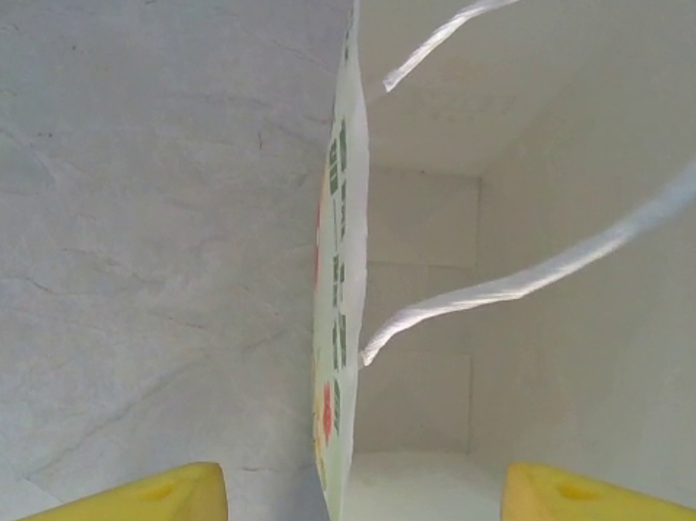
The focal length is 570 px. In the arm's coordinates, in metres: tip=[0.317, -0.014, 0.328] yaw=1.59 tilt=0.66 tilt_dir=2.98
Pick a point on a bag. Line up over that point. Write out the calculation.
Bag: at (576, 109)
Where the gripper would land: (300, 412)
Offset right in the picture ≈ 0.130 m
Offset up in the picture ≈ 0.153 m
Picture right, in the arm's axes = (cos(yaw), sin(yaw)) = (cos(1.59), sin(1.59)) = (-0.019, 1.000)
Picture up, in the arm's axes = (-sin(yaw), cos(yaw)) = (-1.000, -0.019)
Move = offset right × picture right + offset up × picture up = 0.130 × (-0.019, 1.000) + 0.153 × (-1.000, -0.019) = (-0.155, 0.127) m
Target = tip + move = (0.317, -0.014) + (-0.155, 0.127) = (0.162, 0.113) m
Length of the move = √((-0.155)² + 0.127²) = 0.200 m
Already lined up (within 0.02 m)? 0.200 ≥ 0.02, so no
